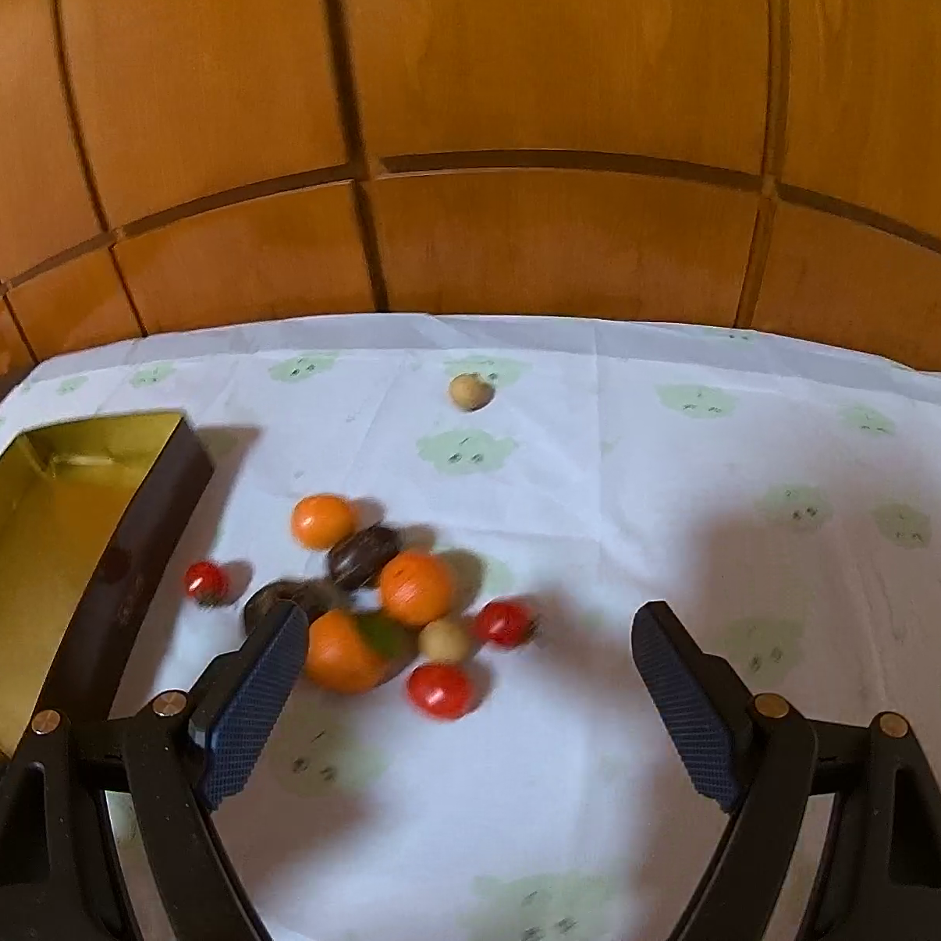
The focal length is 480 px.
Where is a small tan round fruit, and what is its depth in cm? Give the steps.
Pixel: (442, 643)
Edges: (419, 640), (471, 640)
Span in pixels = 471 − 419 = 52 px
Actual span ≈ 2.5 cm
Depth = focal length × actual span / span in pixels = 480 × 2.5 / 52 = 23.1 cm
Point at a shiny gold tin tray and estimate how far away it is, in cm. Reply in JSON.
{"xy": [60, 491], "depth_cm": 33.2}
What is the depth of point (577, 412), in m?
0.354
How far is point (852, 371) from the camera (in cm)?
37.7
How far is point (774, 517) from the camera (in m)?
0.273
